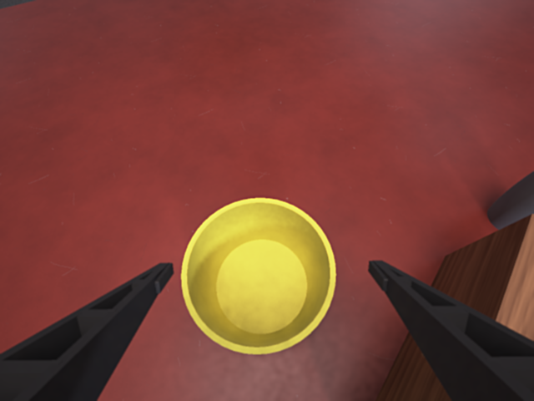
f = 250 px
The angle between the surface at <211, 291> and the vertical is 15 deg.
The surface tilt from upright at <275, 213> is 2 deg.
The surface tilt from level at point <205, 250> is 85 deg.
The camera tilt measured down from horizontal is 61 deg.
